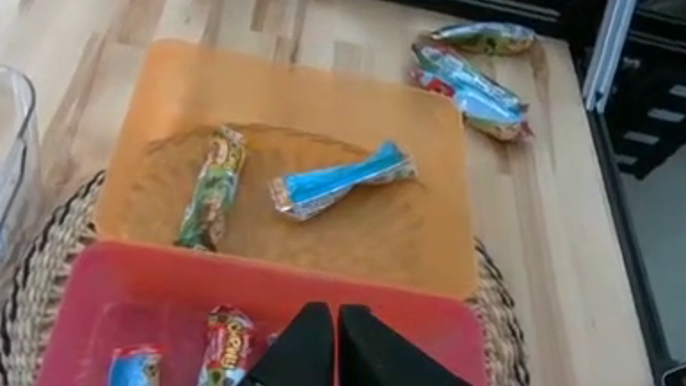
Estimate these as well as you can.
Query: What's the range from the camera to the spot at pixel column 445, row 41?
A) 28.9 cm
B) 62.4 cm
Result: B)
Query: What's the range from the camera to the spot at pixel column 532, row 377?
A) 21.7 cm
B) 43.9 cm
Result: B)
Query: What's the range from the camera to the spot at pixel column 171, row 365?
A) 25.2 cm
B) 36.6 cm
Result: B)
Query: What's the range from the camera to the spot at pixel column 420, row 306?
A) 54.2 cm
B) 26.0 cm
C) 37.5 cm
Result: C)
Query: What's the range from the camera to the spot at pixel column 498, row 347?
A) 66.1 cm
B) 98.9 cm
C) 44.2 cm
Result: C)
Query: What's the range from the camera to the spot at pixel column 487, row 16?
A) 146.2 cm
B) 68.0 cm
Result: B)
